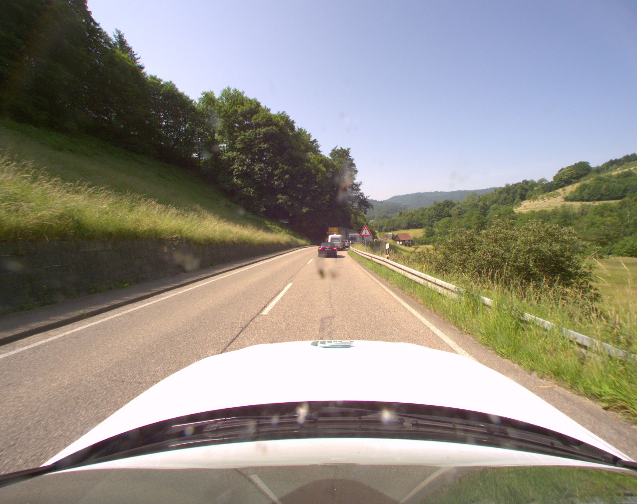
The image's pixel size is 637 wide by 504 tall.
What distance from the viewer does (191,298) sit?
7.38m

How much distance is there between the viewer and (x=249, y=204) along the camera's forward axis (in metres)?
58.9

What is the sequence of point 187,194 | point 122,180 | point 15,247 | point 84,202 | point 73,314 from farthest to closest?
point 187,194 > point 122,180 > point 84,202 > point 15,247 > point 73,314

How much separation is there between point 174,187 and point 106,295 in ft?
130

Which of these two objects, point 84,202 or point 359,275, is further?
point 359,275

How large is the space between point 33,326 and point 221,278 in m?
6.35

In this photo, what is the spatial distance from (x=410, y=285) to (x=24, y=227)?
956cm

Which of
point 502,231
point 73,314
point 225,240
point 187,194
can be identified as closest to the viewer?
point 73,314

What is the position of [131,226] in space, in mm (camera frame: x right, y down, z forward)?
(-6560, -907, 9528)

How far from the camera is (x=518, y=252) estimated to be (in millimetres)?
11056

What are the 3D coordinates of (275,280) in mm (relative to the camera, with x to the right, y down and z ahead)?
(-1608, 1065, 10264)

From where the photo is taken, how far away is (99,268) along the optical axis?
8.20 m

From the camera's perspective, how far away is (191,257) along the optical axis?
13.4 meters

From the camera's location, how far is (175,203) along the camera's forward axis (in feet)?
92.4

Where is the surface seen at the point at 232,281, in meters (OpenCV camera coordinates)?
(-3.30, 1.10, 10.39)

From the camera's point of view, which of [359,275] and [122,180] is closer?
[359,275]

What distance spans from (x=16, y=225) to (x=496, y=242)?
16449mm

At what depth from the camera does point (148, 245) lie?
1049 centimetres

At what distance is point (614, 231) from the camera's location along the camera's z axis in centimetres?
7475

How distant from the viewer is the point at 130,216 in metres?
9.97

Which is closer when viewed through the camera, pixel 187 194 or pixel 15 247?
pixel 15 247

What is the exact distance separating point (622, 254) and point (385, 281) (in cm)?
10369

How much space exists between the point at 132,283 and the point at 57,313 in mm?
3611
